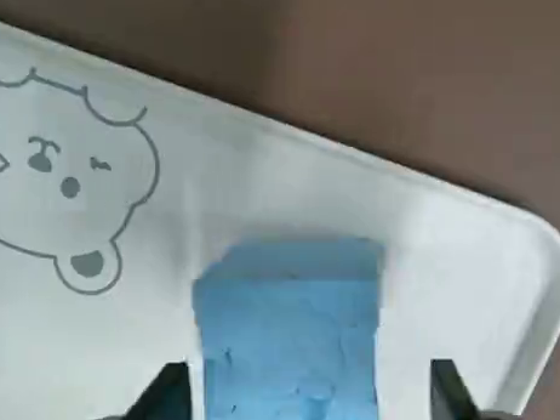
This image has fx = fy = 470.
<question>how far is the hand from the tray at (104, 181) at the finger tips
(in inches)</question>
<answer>4.8 inches.</answer>
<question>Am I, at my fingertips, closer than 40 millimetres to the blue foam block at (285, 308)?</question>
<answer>Yes.</answer>
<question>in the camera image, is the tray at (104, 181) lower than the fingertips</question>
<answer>No.</answer>
